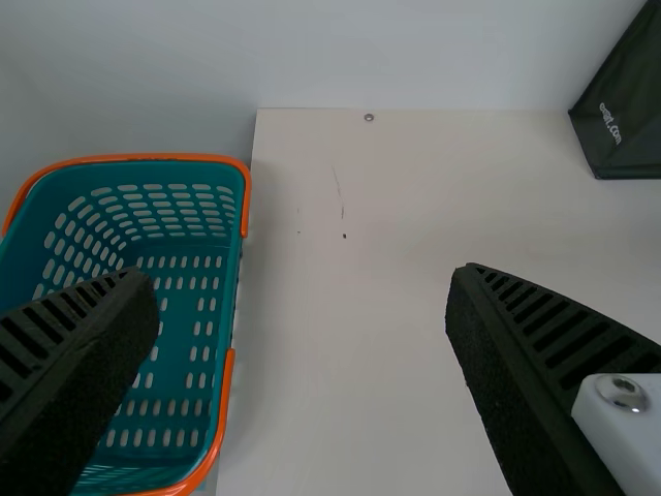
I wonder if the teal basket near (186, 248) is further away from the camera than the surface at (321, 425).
yes

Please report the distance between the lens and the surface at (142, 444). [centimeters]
approx. 46.8 centimetres

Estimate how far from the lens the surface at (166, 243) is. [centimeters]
approx. 60.3 centimetres

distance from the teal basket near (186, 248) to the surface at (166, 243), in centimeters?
approx. 3.2 centimetres

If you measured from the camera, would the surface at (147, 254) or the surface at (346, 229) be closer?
the surface at (346, 229)

